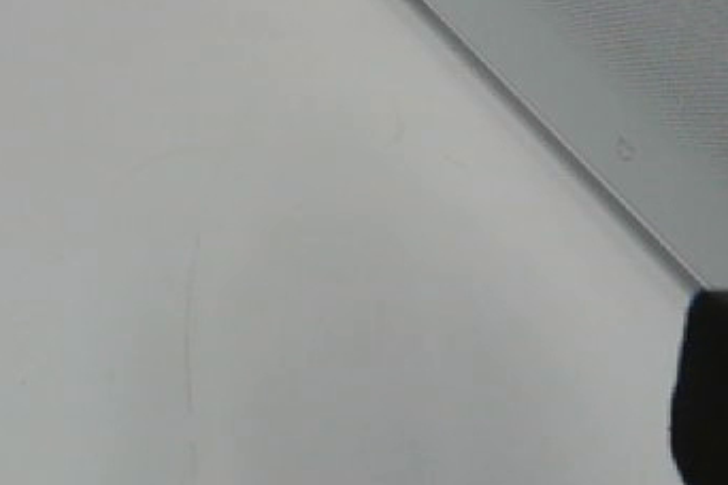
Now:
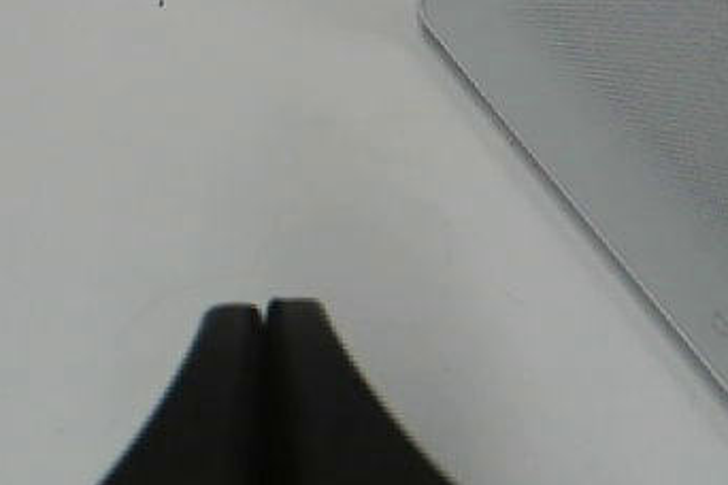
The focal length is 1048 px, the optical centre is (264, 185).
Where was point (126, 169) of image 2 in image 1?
[121, 66]
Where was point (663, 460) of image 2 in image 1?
[582, 276]
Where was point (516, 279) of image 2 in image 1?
[457, 146]
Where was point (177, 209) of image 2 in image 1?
[166, 96]
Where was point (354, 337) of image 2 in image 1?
[318, 188]
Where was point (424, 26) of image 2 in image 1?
out of view
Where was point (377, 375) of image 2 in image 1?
[338, 216]
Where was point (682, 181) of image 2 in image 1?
[585, 25]
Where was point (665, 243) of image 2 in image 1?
[577, 92]
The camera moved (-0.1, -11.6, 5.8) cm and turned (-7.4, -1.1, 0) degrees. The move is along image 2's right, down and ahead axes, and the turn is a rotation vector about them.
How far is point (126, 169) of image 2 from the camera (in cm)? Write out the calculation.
Match in image 1: (121, 66)
Lens distortion: small
Corrected for the turn = (121, 66) rotated by (7.4, 1.1, 0) degrees = (138, -73)
Shift in y = -73 - 169 = -242 px
Pixels from centre = -73 - 185 = -258 px
Depth = (focal length · move down - pixels from centre · move ahead) / shift = (1048 · (-11.6) - (-258) · 5.8) / (-242) = (-12156.8 - (-1496.4)) / (-242) = -10660.4 / (-242) = 44.1 cm
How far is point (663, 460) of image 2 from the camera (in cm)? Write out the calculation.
Match in image 1: (582, 276)
Lens distortion: small
Corrected for the turn = (582, 276) rotated by (7.4, 1.1, 0) degrees = (603, 141)
Shift in y = 141 - 460 = -319 px
Pixels from centre = 141 - 185 = -44 px
Depth = (focal length · move down - pixels from centre · move ahead) / shift = (1048 · (-11.6) - (-44) · 5.8) / (-319) = (-12156.8 - (-255.2)) / (-319) = -11901.6 / (-319) = 37.3 cm
